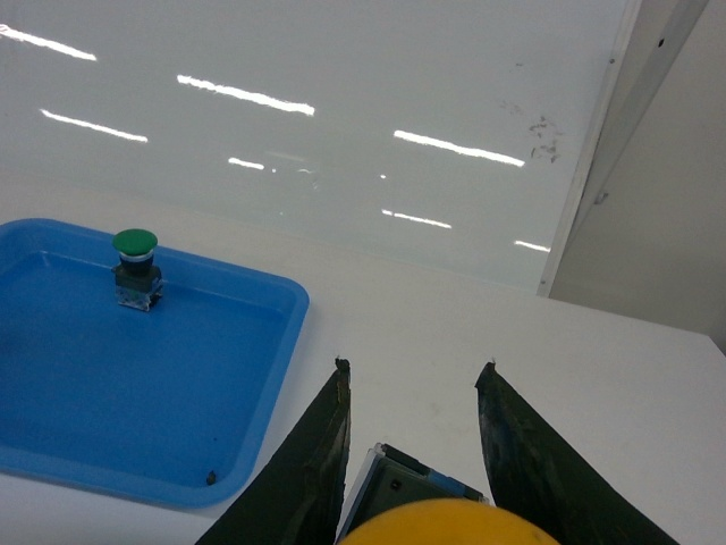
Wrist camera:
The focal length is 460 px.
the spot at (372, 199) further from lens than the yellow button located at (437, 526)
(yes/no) Yes
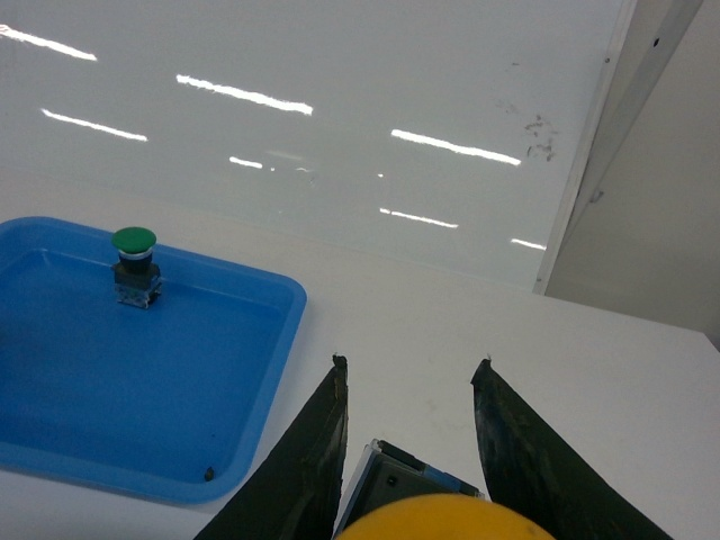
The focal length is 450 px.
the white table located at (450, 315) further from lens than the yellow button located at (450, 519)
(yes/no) Yes
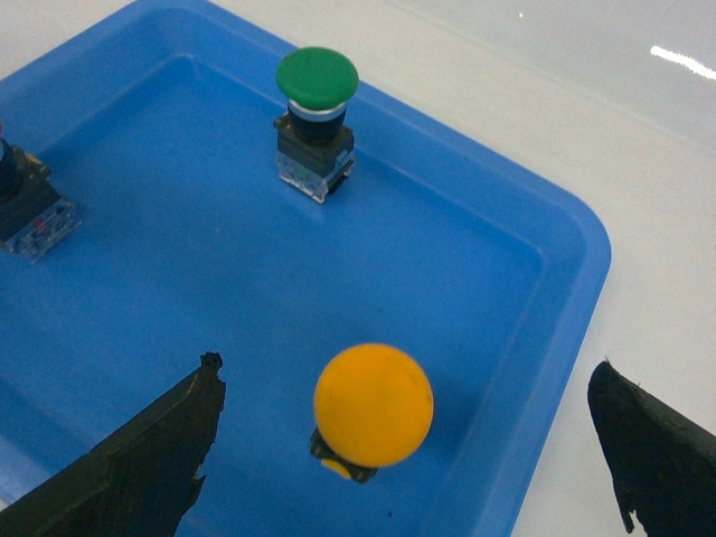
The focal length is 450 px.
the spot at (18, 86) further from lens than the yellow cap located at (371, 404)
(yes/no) Yes
